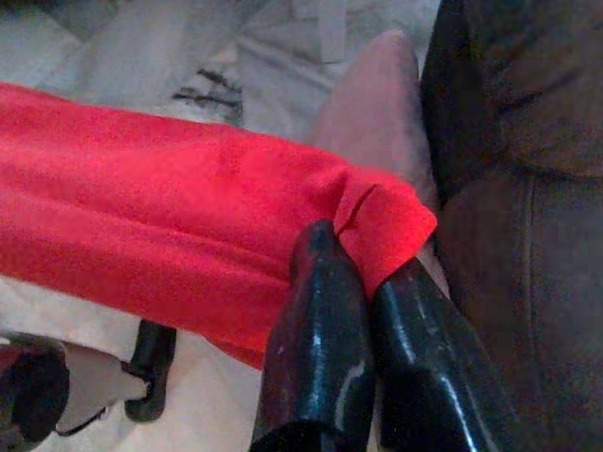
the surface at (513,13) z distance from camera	8.5 in.
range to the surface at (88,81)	34.3 in.
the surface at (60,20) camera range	36.6 in.
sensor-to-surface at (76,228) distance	4.2 in.
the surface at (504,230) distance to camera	11.8 in.
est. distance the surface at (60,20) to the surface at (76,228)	43.3 in.
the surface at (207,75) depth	33.1 in.
